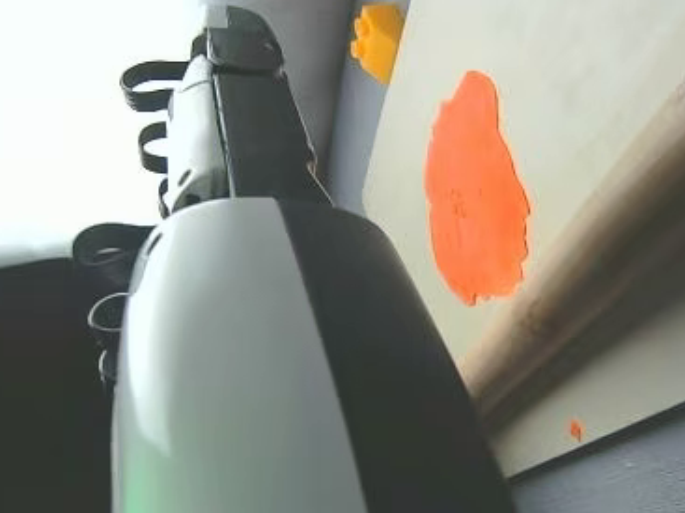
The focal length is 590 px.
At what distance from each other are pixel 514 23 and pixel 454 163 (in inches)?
2.96

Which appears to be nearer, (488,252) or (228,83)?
(228,83)

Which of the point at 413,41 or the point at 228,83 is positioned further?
the point at 413,41

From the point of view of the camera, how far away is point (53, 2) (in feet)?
1.218

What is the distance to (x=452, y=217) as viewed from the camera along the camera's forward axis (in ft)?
0.956

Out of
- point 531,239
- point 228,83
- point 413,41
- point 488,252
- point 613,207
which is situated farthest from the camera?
point 413,41

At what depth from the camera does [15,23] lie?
14.89 inches

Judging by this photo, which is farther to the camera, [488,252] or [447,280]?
[447,280]

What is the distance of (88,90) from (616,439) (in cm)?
40.0

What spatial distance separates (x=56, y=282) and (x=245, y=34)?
0.516 m

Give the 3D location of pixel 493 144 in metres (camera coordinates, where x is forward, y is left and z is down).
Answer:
(0.246, -0.063, -0.047)

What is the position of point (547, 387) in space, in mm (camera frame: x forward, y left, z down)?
(234, -85, 54)

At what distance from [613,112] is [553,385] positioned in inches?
4.29

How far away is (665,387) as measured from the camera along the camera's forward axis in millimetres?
173

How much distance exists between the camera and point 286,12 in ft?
1.299

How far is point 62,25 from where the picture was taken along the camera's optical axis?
38.4 cm

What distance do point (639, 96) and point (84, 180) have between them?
444 millimetres

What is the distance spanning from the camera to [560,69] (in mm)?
200

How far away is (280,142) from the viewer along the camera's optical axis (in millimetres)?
106

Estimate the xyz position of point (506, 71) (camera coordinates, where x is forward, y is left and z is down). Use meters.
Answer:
(0.230, -0.064, -0.072)

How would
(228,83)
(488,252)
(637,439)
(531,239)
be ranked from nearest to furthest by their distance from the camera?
(228,83), (637,439), (531,239), (488,252)

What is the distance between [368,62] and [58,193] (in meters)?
0.301

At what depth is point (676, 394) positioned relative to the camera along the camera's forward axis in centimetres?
16.9
